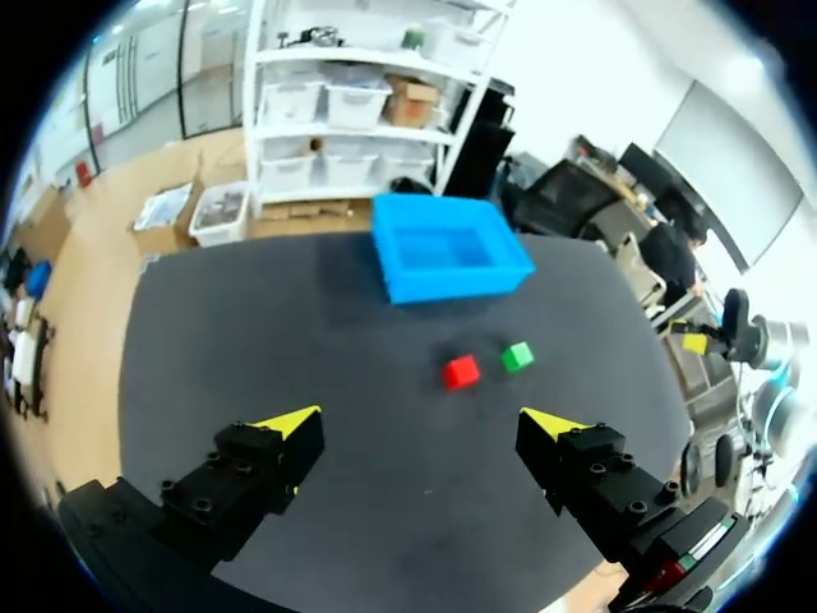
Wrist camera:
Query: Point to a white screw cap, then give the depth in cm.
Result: no white screw cap in this image
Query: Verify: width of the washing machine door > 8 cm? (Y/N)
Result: no washing machine door in view
